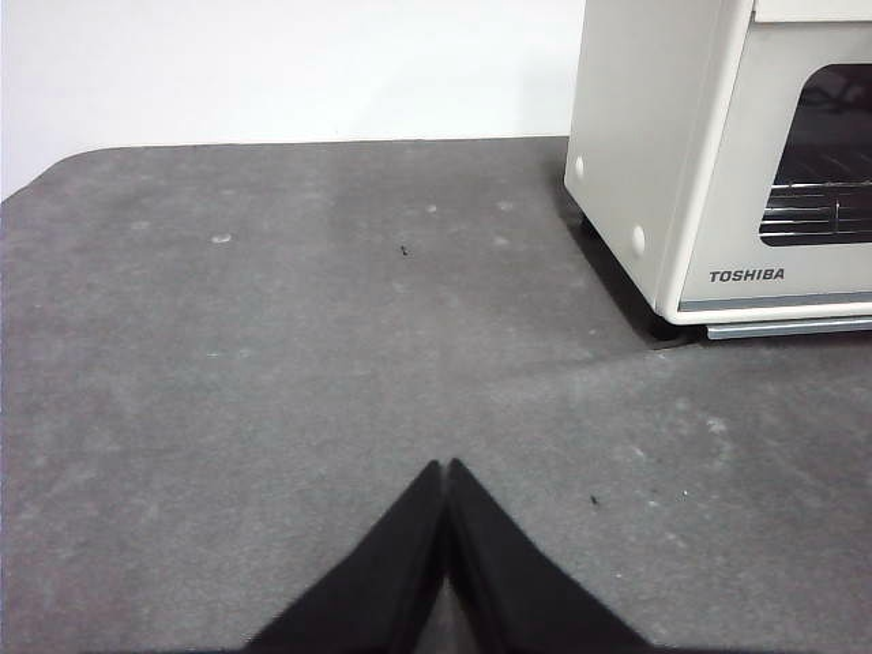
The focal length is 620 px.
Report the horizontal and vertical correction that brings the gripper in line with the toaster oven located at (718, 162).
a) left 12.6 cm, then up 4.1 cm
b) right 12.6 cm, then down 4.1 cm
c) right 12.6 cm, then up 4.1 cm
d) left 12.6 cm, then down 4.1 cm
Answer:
c
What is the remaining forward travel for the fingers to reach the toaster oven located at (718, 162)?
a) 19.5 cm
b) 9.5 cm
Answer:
a
